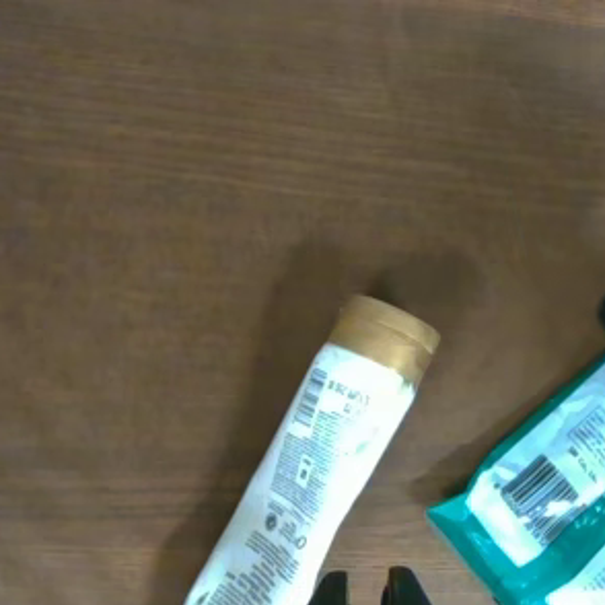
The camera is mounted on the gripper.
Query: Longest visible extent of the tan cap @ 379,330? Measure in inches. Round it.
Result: 2
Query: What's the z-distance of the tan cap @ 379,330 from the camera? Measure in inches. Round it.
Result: 11
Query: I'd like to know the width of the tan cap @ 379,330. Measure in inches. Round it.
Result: 1
